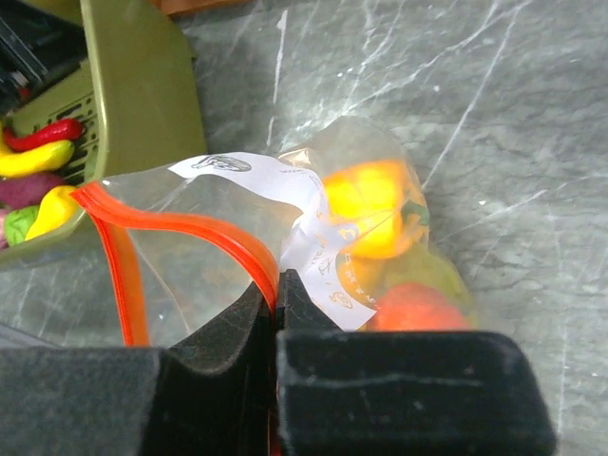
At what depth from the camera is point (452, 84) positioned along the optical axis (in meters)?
0.360

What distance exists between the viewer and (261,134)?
0.435 m

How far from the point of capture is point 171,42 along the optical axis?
0.411 meters

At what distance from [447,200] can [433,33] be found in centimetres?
15.0

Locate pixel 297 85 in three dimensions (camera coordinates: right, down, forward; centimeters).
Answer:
(-0.7, -14.6, 42.0)

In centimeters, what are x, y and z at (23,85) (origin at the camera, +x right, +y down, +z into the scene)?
(-21.7, -11.1, 31.0)

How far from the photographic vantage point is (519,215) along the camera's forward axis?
33.6 cm

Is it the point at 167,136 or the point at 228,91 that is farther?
the point at 228,91

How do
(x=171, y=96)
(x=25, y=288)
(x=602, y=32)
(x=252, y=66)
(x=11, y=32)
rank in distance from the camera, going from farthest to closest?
1. (x=25, y=288)
2. (x=252, y=66)
3. (x=171, y=96)
4. (x=602, y=32)
5. (x=11, y=32)

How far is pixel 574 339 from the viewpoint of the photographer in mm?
318

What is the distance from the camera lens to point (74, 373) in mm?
31

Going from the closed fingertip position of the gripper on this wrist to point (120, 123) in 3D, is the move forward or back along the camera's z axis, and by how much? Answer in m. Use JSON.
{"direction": "forward", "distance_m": 0.159}

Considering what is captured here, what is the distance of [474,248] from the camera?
0.349 meters

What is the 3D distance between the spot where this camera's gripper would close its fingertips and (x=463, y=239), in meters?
0.249

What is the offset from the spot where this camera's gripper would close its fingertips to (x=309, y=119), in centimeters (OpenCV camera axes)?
(1.4, -12.7, 26.4)

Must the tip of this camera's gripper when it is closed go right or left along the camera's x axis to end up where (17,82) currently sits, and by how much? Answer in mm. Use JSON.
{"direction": "left", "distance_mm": 210}

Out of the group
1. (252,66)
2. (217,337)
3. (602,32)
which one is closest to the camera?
(217,337)

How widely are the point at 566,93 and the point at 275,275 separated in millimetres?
315

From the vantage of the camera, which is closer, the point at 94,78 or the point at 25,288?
the point at 94,78

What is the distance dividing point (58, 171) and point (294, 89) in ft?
1.076

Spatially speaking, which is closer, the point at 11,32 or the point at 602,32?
the point at 11,32

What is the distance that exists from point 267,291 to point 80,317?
0.518 m

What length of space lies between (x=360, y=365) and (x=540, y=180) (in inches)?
13.95

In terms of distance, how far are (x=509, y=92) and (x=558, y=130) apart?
4.9cm

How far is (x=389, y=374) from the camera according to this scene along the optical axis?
1.24 inches

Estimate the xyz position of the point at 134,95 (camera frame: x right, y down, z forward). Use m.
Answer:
(-0.139, -0.108, 0.332)

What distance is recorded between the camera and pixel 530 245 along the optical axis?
1.089 feet
